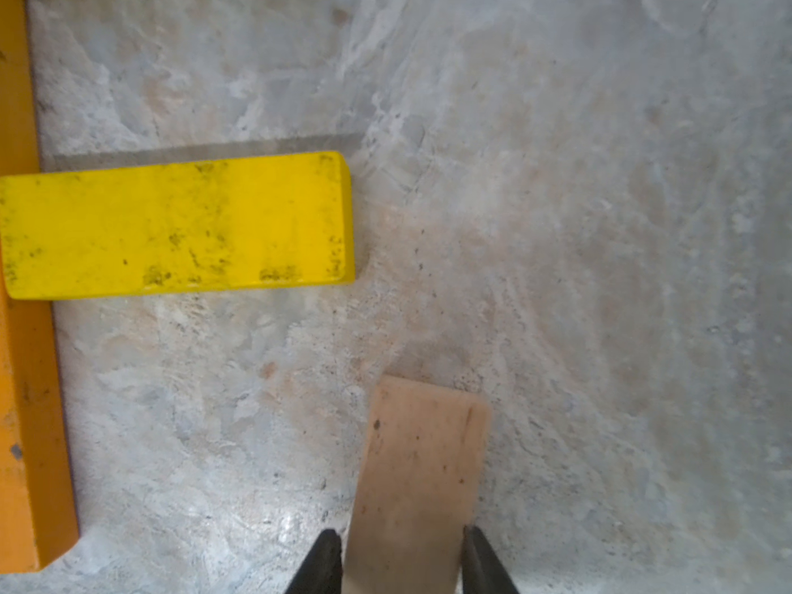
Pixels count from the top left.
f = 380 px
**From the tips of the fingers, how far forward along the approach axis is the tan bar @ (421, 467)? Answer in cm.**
1.0 centimetres.

